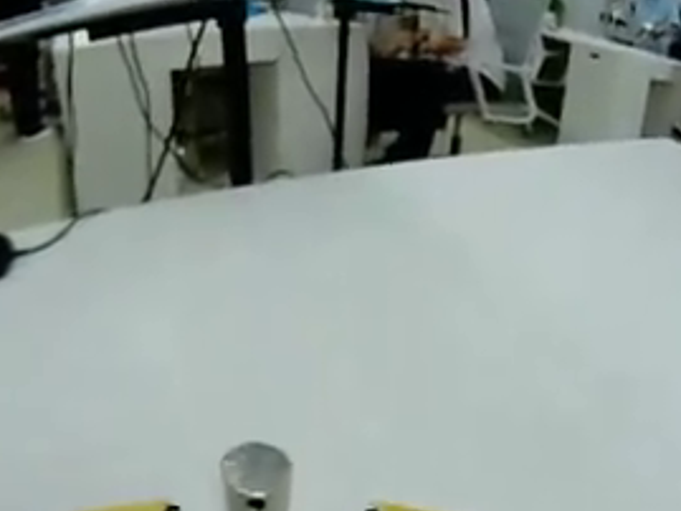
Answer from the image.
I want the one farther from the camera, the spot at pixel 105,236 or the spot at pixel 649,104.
the spot at pixel 649,104

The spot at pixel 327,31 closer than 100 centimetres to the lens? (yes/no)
no

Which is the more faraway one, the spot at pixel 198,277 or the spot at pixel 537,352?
the spot at pixel 198,277

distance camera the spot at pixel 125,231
~38.1 centimetres

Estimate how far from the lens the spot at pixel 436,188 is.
~48.9 centimetres

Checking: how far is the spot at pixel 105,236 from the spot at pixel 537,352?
~30.8 centimetres

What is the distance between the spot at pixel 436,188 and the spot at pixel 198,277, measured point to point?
~24.8 centimetres

